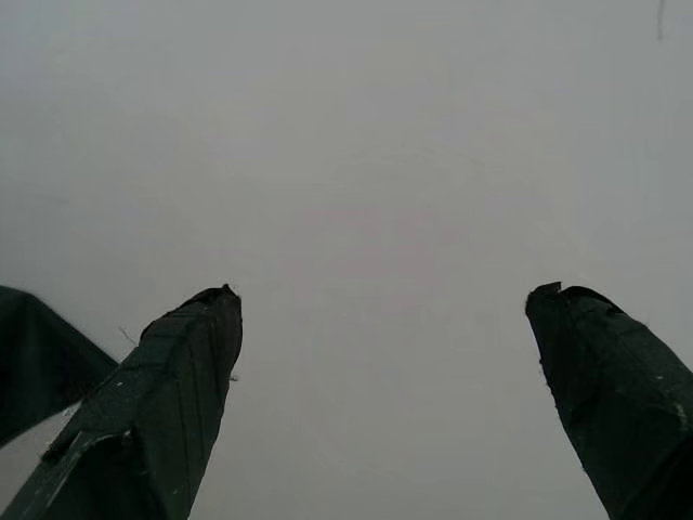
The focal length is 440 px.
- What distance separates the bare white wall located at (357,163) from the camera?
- Maybe 34 centimeters.
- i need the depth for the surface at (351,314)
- I'd estimate 39 centimeters.
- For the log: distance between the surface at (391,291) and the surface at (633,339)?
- Around 30 centimeters.
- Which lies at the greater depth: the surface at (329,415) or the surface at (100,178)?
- My answer is the surface at (329,415).
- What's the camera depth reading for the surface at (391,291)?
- 38 centimeters or so.
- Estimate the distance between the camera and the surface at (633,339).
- Around 7 centimeters.
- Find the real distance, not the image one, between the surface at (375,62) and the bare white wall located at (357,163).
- It comes to 7 centimeters.
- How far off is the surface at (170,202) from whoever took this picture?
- Close to 36 centimeters.
